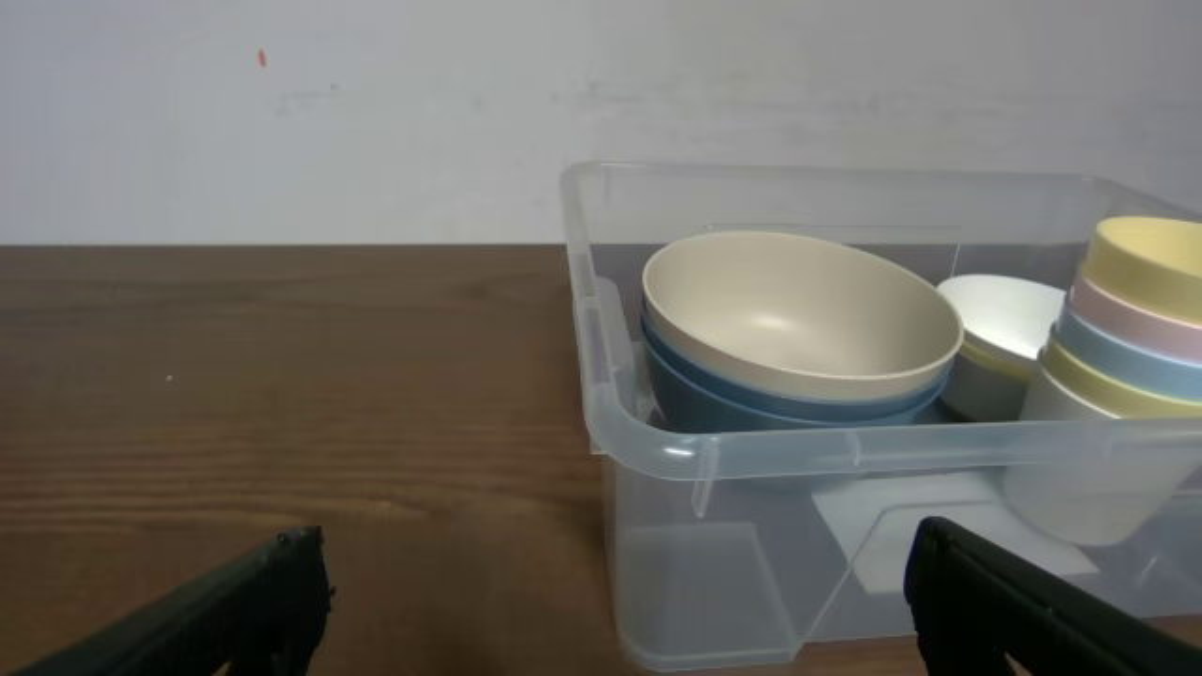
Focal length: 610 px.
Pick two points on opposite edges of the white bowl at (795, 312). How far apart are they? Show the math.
True size: about 16.0 cm
Edges: (643, 285), (958, 348)
Apparent size = sqrt((958 - 643)^2 + (348 - 285)^2) = 321 px
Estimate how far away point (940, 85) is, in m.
0.569
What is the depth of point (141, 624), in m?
0.067
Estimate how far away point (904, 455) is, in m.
0.172
